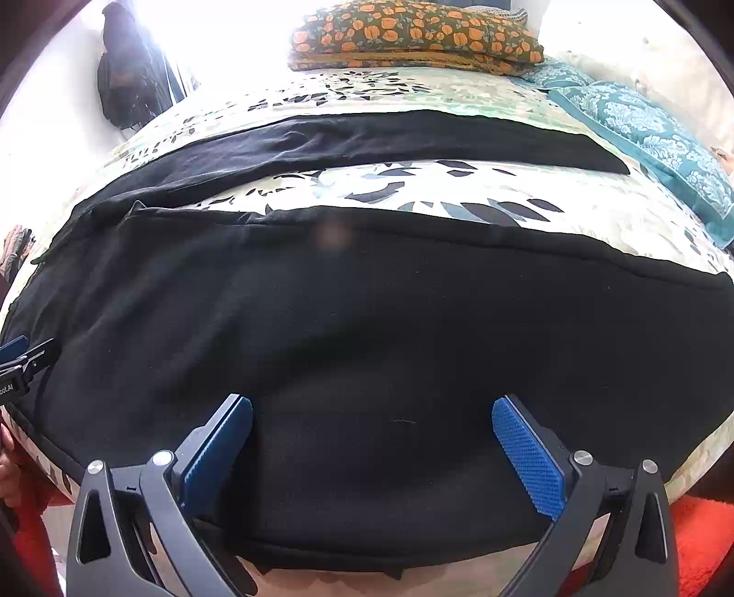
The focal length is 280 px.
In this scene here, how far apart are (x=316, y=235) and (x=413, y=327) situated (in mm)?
74

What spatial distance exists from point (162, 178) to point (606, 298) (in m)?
0.454

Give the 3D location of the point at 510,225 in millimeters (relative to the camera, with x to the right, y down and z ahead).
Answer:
(92, -60, 163)

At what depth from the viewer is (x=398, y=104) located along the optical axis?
367 millimetres

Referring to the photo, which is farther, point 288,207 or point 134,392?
point 288,207

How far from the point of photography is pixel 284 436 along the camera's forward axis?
98 millimetres

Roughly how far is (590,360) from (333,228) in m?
0.151

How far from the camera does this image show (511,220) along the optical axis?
166mm

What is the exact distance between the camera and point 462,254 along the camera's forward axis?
14.0cm

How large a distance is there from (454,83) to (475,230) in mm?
656

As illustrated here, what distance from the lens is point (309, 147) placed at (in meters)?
0.249

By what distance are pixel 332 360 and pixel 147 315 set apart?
0.114 m

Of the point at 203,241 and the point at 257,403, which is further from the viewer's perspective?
the point at 203,241

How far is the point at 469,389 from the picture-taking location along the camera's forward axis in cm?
10.5

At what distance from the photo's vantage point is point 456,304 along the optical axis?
12.4 centimetres

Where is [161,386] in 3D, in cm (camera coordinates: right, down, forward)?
(-10.2, 3.5, 10.6)

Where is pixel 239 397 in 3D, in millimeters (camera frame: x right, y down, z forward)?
(-52, 32, 99)

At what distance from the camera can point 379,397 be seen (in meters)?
0.105

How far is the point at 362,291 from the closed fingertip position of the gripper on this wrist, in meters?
0.048

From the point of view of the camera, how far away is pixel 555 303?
0.396 ft

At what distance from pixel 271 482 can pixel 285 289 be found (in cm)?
8.7

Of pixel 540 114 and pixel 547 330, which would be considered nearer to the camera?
pixel 547 330

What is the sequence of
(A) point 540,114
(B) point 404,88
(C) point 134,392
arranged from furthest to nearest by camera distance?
(B) point 404,88 > (A) point 540,114 > (C) point 134,392

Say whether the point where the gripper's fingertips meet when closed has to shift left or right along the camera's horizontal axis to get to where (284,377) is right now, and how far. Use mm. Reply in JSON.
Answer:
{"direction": "left", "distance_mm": 37}

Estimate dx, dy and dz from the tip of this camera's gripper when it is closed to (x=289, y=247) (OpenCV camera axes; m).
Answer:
(-0.045, -0.073, 0.016)

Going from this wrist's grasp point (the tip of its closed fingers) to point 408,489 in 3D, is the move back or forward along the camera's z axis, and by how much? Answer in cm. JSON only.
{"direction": "back", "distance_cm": 4.3}

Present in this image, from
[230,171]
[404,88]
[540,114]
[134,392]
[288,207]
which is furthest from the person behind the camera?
[404,88]
